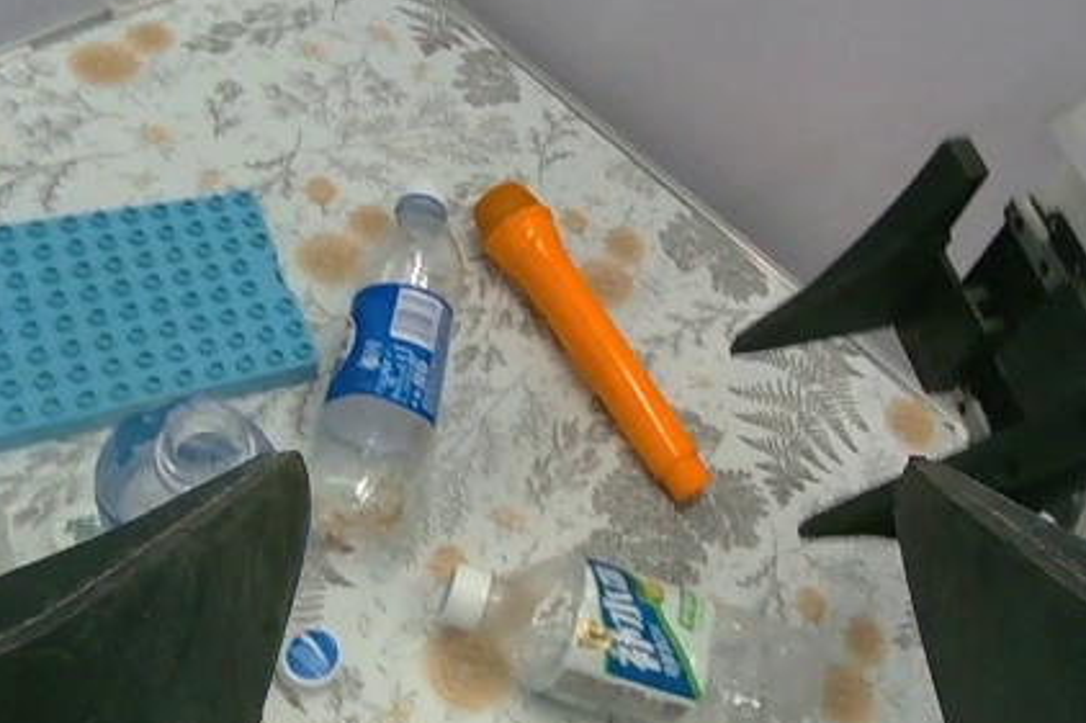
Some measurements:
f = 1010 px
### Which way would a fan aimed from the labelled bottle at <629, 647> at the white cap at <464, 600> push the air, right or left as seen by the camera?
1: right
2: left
2

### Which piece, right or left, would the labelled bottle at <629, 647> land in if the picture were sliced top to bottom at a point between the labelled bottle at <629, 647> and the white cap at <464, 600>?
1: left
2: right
2

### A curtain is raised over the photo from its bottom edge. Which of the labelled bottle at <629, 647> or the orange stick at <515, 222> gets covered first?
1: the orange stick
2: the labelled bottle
2

